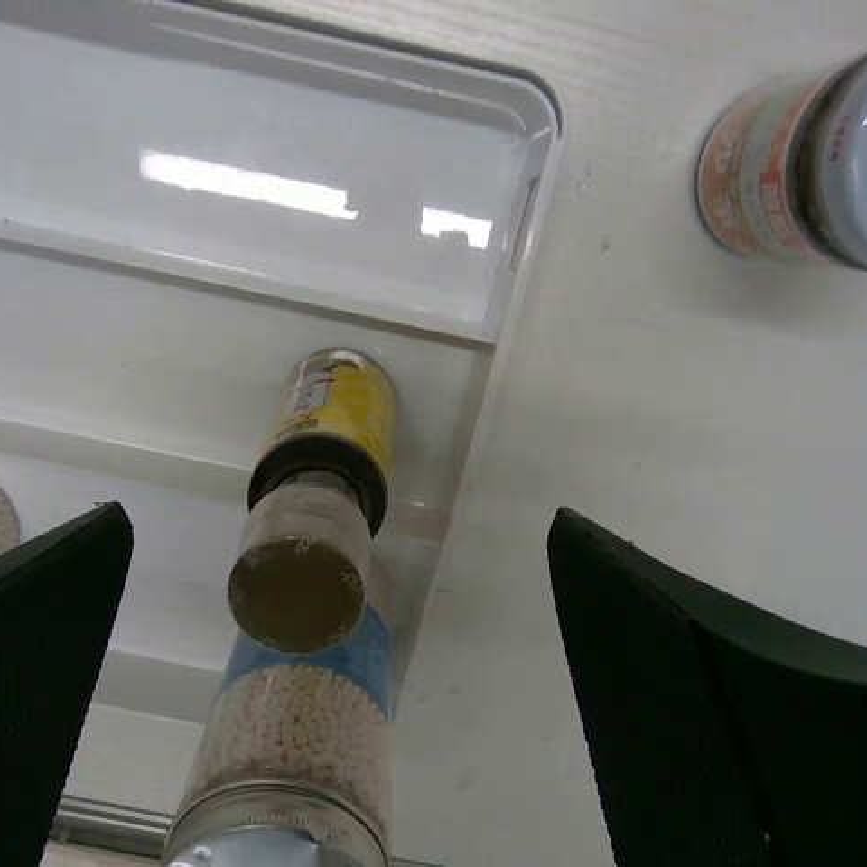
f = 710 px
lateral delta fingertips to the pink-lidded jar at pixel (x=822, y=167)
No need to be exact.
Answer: From here, 12 centimetres right.
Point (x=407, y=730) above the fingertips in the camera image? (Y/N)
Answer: N.
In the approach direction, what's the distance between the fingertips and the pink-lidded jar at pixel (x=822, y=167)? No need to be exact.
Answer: 9 centimetres along the approach axis.
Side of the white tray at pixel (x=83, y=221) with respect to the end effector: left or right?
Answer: Left.
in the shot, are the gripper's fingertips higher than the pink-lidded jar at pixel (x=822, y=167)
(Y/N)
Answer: N.
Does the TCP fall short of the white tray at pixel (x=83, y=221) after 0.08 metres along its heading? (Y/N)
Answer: Y
